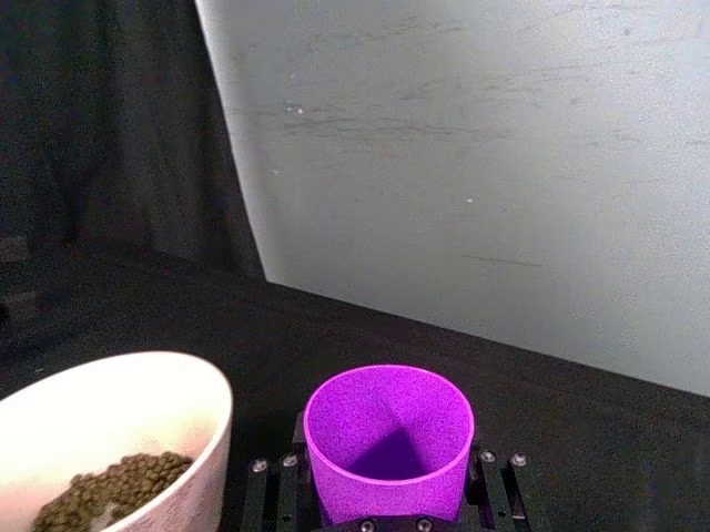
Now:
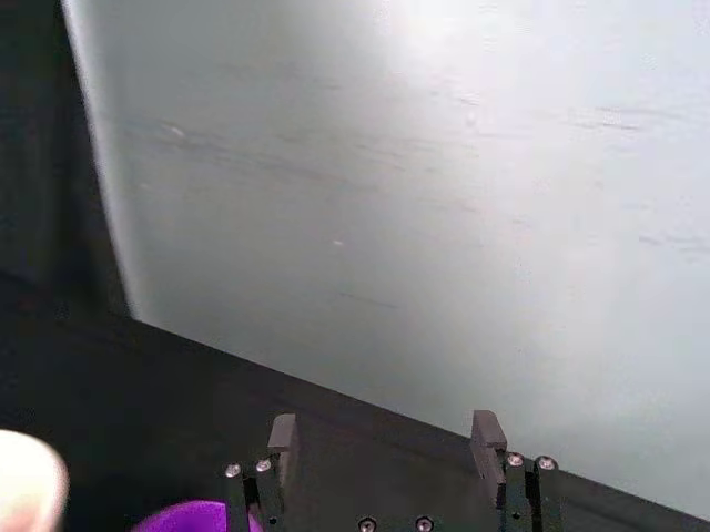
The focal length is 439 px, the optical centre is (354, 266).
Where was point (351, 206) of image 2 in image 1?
[483, 158]
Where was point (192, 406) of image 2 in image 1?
[339, 351]
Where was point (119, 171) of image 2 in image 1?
[251, 160]
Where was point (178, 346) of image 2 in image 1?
[318, 301]
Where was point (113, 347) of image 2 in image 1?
[259, 304]
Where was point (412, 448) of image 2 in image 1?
[593, 393]
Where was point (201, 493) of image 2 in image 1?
hidden
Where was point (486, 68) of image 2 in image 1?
out of view
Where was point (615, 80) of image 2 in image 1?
out of view
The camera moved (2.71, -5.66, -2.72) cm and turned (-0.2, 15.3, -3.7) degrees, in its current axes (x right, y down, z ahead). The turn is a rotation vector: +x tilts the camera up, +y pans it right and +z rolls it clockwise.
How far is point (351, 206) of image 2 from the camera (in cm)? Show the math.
Match in image 1: (483, 158)
Lens distortion: small
Corrected for the turn = (483, 158) rotated by (0.2, -15.3, 3.7) degrees = (369, 165)
Disparity in y = 165 - 206 = -41 px
Pixels from centre = 165 - 266 = -101 px
Depth = (focal length * move down - pixels from centre * move ahead) / disparity = (439 * (-5.66) - (-101) * (-2.72)) / (-41) = (-2484.74 - 274.72) / (-41) = -2759.46 / (-41) = 67.3 cm
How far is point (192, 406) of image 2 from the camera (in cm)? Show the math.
Match in image 1: (339, 351)
Lens distortion: small
Corrected for the turn = (339, 351) rotated by (0.2, -15.3, 3.7) degrees = (212, 348)
Disparity in y = 348 - 406 = -58 px
Pixels from centre = 348 - 266 = 82 px
Depth = (focal length * move down - pixels from centre * move ahead) / disparity = (439 * (-5.66) - 82 * (-2.72)) / (-58) = (-2484.74 - (-223.04)) / (-58) = -2261.7 / (-58) = 39.0 cm
